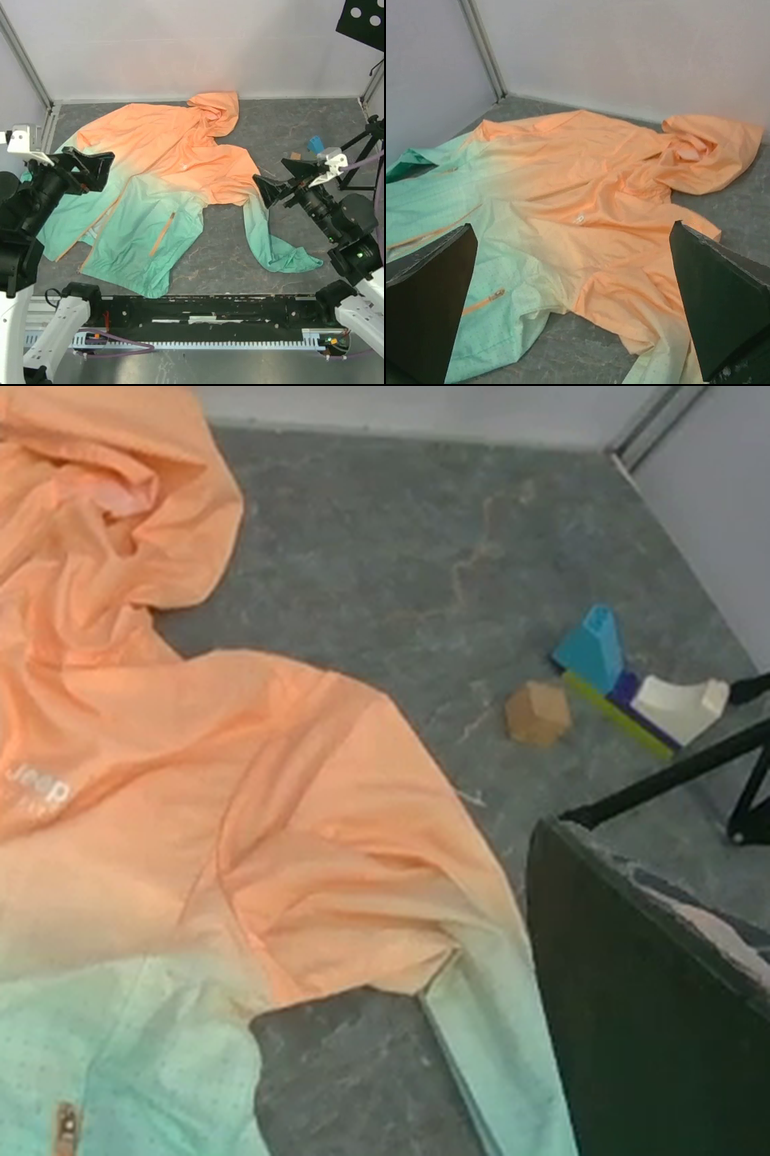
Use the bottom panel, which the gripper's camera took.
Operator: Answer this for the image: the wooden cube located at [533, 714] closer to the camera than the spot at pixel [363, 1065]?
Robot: nope
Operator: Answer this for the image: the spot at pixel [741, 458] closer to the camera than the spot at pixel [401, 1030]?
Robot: nope
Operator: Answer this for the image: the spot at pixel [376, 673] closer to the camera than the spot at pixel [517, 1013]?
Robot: nope
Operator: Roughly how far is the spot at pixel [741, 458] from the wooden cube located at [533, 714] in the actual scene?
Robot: 39.1 centimetres
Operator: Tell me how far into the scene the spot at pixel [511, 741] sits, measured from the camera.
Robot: 80.8 centimetres
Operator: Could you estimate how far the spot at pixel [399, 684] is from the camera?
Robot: 78.5 centimetres
